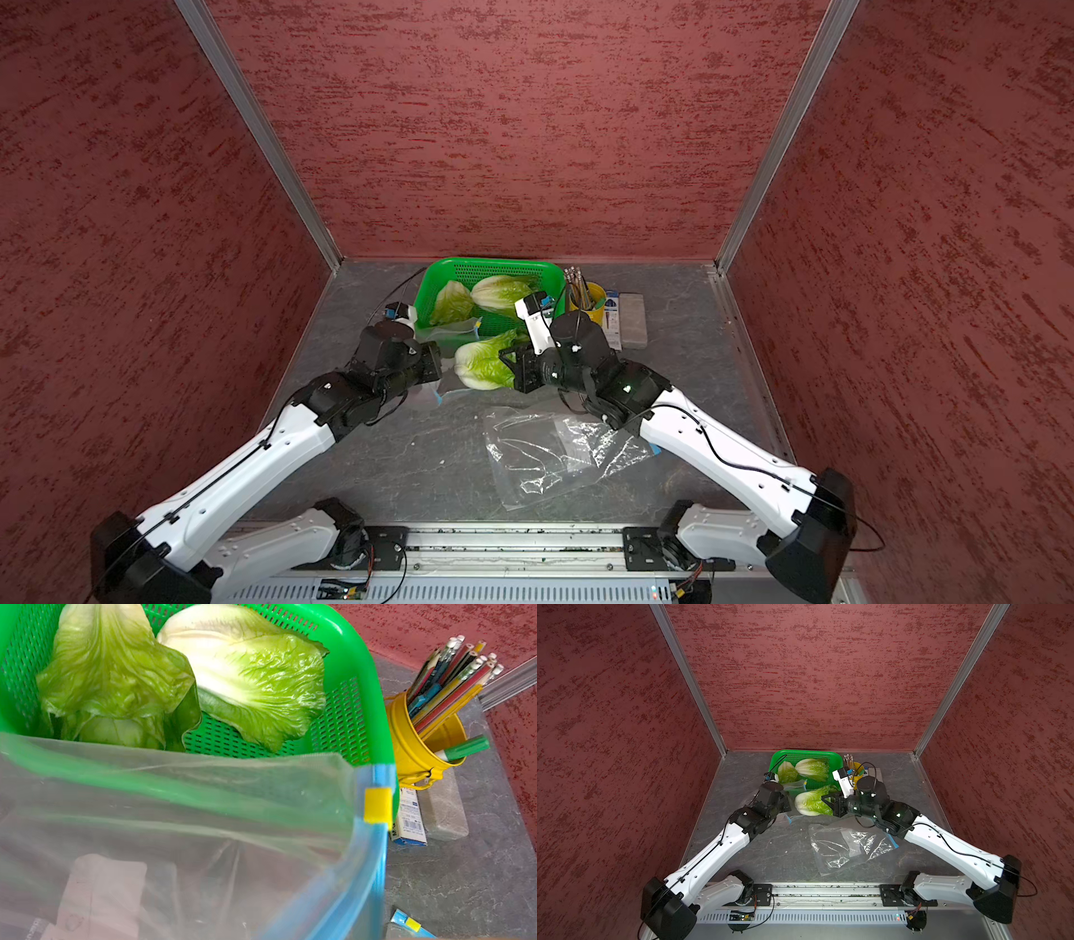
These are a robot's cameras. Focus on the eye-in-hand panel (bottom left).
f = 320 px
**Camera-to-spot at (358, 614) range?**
approximately 59.7 centimetres

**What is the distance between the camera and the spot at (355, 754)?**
approximately 38.8 centimetres

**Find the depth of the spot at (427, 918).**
approximately 45.3 centimetres

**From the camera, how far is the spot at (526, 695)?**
approximately 79.7 centimetres

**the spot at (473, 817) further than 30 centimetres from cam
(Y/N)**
Y

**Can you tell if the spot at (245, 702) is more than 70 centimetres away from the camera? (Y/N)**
N

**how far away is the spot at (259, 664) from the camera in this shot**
approximately 32.6 centimetres

